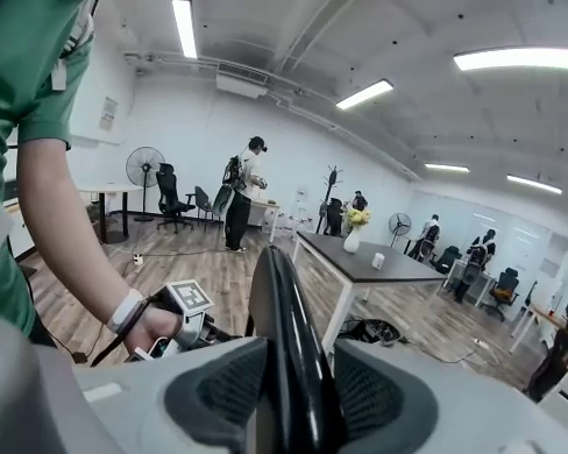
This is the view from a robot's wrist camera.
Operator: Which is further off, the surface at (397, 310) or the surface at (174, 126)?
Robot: The surface at (174, 126), by depth.
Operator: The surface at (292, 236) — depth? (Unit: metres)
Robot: The surface at (292, 236) sits about 4.28 meters away.
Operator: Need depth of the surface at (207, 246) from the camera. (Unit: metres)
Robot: About 2.72 meters from the camera.
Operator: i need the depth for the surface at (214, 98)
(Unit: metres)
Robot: Maybe 3.43 meters.
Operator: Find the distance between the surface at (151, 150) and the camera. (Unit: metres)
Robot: About 3.16 meters.
